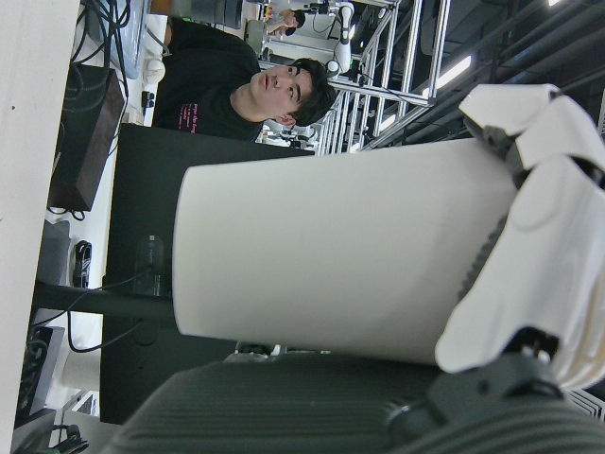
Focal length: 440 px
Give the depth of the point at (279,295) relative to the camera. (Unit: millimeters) 127 millimeters.
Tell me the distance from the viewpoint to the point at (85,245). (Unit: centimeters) 83.9 centimeters.
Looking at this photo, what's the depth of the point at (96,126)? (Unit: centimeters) 67.3 centimeters.
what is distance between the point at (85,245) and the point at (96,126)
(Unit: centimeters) 27.1 centimeters.
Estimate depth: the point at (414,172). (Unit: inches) 4.8 inches.
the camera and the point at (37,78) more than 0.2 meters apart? Yep.
